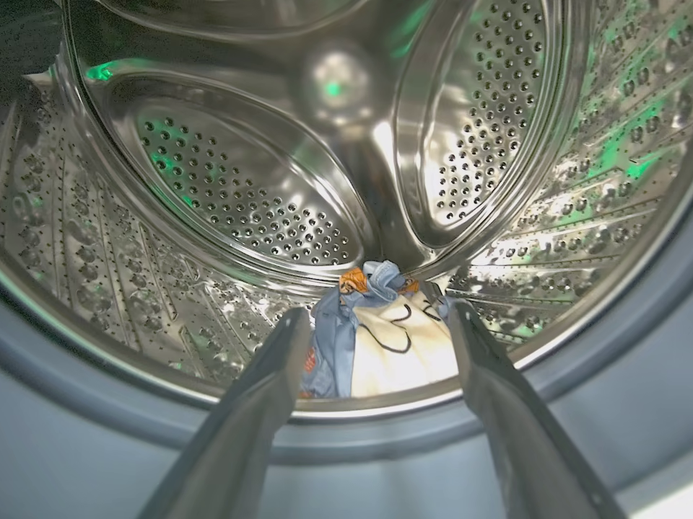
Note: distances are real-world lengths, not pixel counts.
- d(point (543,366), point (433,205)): 255mm.
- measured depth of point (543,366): 172mm.
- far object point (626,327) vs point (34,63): Point (34,63).
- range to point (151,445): 161mm.
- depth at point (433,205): 399mm.
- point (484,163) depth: 374mm.
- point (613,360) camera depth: 146mm.
